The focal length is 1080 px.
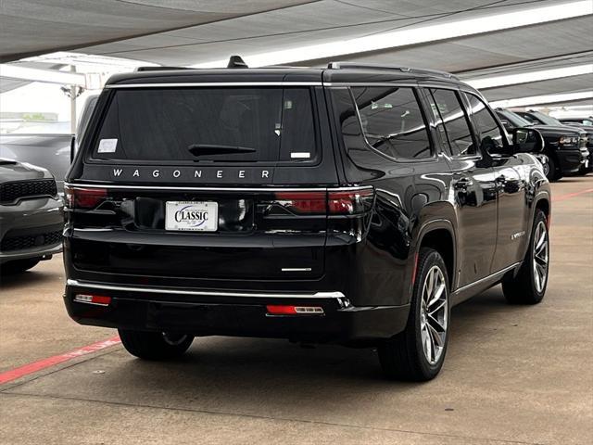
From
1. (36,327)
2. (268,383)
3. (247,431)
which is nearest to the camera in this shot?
(247,431)

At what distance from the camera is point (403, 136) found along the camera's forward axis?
5918 mm

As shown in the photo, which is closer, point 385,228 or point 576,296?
point 385,228

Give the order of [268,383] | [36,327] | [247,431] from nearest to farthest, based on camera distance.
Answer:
[247,431], [268,383], [36,327]

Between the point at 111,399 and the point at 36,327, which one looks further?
the point at 36,327

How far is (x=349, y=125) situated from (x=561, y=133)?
19.7 meters

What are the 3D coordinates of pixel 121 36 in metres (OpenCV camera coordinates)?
(-3.54, -3.77, 22.00)

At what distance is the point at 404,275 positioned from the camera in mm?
5512

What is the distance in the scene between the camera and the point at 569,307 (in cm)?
827

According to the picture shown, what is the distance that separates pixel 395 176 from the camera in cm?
554

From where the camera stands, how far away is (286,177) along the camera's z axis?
5.13 metres

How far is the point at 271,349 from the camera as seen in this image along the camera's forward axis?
22.3 ft

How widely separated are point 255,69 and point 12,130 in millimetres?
64707

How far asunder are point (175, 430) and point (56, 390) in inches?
43.1

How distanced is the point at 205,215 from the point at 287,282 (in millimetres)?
526

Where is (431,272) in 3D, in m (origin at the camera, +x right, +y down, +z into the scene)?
(0.74, 0.27, 5.92)

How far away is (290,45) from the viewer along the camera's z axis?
29328 mm

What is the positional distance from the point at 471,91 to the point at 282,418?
10.1 ft

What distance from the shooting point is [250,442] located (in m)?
4.82

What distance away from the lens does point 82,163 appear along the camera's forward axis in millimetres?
5605

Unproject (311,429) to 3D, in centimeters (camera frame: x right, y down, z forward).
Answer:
(7, 96, 503)

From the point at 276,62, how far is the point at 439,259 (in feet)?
88.9
